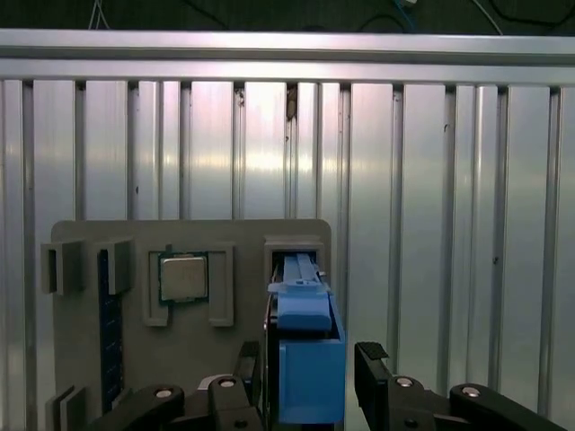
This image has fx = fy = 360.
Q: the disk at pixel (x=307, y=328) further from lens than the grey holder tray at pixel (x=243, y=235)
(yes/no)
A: no
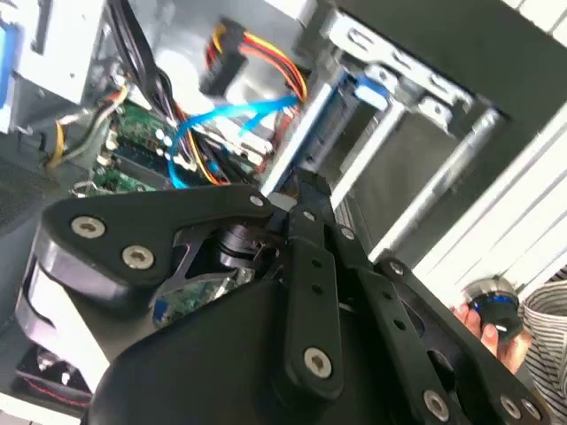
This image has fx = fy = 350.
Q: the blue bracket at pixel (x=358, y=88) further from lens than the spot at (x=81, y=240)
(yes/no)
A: yes
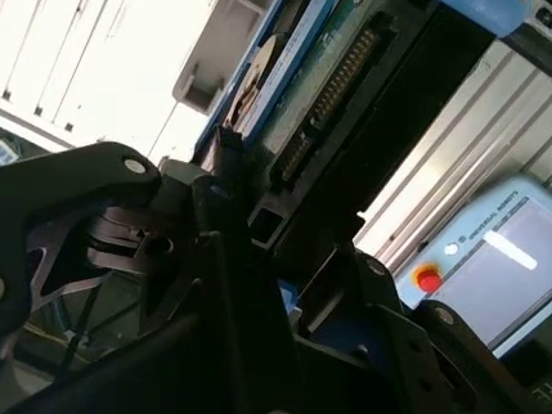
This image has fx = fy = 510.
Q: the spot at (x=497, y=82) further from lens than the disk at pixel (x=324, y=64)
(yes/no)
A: yes
